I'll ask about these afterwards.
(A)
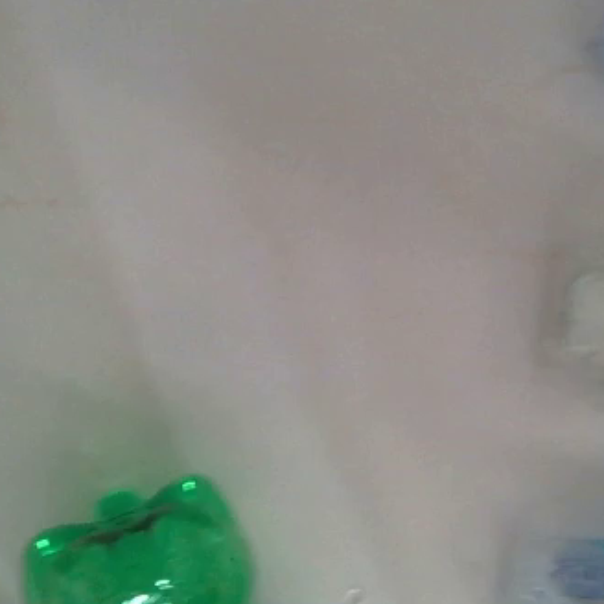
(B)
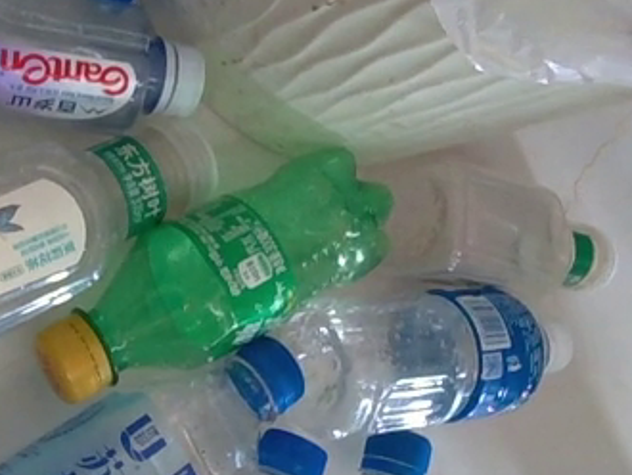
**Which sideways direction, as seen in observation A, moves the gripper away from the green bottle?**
right

